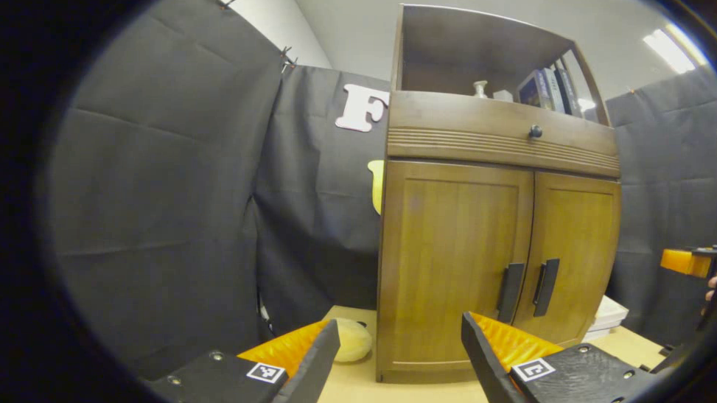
- the round dark knob seen at (x=535, y=131) → the surface at (x=324, y=78) length: 119.2 cm.
- true distance the surface at (x=444, y=142) to the brown wooden shoe cabinet seen at (x=457, y=264): 25.2 cm.
- the surface at (x=473, y=203)–the surface at (x=361, y=167) distance: 75.4 cm.
- front-most of the round dark knob seen at (x=535, y=131), the surface at (x=324, y=78): The round dark knob seen at (x=535, y=131).
- the surface at (x=280, y=56) minus the surface at (x=409, y=377) depth: 70.4 cm.
- distance to the surface at (x=361, y=167) minus distance to the surface at (x=444, y=142): 69.8 cm.
- farther from viewpoint the surface at (x=473, y=203) vs the surface at (x=341, y=74): The surface at (x=341, y=74).
